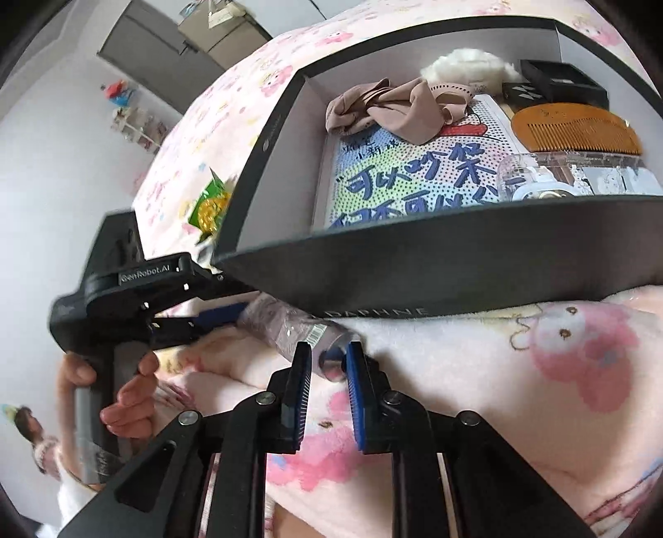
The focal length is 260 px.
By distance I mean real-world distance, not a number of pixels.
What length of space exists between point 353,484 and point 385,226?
0.120 metres

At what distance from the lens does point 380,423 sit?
0.237 ft

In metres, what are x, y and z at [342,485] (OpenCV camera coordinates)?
(0.007, 0.103, 0.100)

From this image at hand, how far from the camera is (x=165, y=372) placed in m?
0.213

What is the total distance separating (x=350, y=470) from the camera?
0.103 m

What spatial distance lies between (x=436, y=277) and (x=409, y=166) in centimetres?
10.3

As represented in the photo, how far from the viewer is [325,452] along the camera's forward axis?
0.376 feet

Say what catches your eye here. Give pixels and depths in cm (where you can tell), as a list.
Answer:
- black box (414, 282): 9.7 cm
- beige cloth (385, 110): 15.8 cm
- wooden comb (576, 130)

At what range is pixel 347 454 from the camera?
10.9 centimetres

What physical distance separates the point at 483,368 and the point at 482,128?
15.9 centimetres

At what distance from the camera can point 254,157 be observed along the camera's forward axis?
137mm

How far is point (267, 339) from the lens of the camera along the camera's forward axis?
6.79 inches

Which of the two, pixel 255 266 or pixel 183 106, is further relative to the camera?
pixel 183 106

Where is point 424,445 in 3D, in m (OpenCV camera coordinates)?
(0.027, 0.045, 0.057)

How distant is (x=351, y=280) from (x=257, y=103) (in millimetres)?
473

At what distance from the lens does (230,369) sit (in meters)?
0.190

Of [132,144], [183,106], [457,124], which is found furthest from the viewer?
[183,106]

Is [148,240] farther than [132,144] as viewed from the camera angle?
No
